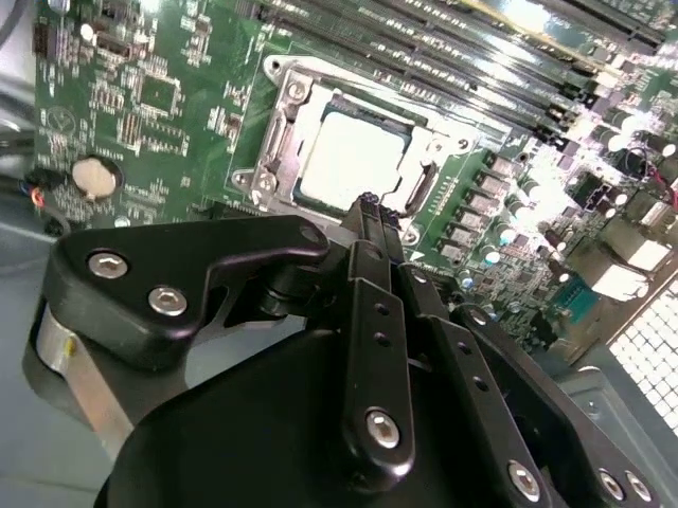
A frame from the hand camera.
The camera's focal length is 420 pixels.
Determine the additional camera distance of the cpu at column 355, row 159 over the point at column 395, row 352.

roughly 11.5 cm

Determine the additional camera distance of the point at column 28, row 397 over the point at column 211, row 233.

roughly 5.7 cm

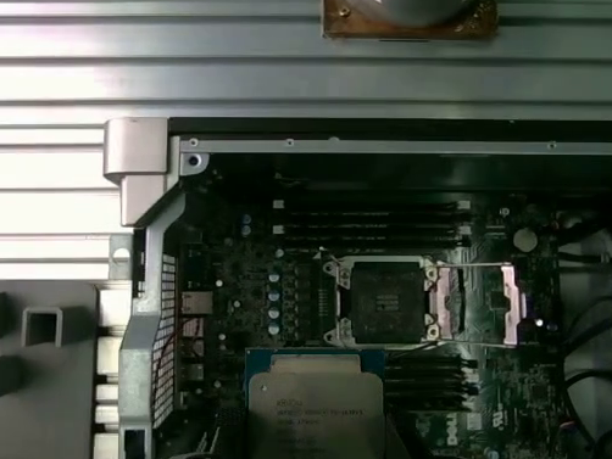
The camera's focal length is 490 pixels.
Determine the additional camera distance of the bare cpu socket at column 385, row 301 over the point at column 117, row 167.

roughly 14.4 cm

